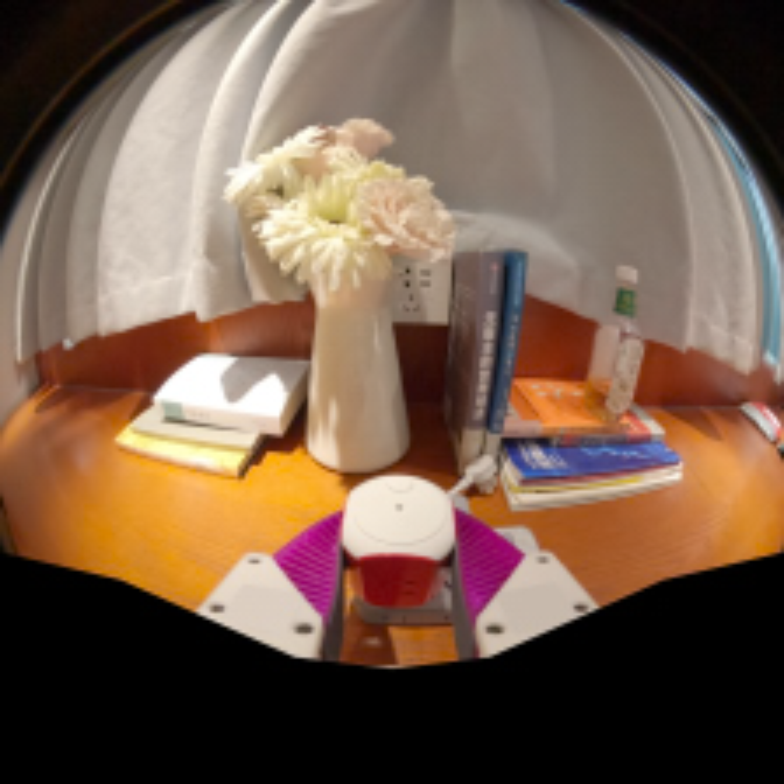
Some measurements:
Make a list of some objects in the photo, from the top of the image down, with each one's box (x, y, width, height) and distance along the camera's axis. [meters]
1. flower bouquet: [224, 119, 231, 353]; 0.204 m
2. blue upright book: [483, 248, 45, 207]; 0.240 m
3. gray upright book: [444, 252, 60, 220]; 0.264 m
4. white wall socket: [392, 259, 60, 67]; 0.394 m
5. clear glass bottle: [588, 266, 56, 154]; 0.298 m
6. white vase: [308, 276, 102, 196]; 0.329 m
7. white book: [154, 354, 154, 80]; 0.389 m
8. orange book: [504, 378, 161, 66]; 0.378 m
9. white book: [130, 406, 132, 46]; 0.379 m
10. yellow book: [116, 427, 140, 49]; 0.338 m
11. blue paperback book: [504, 441, 175, 42]; 0.324 m
12. white book: [500, 466, 182, 45]; 0.281 m

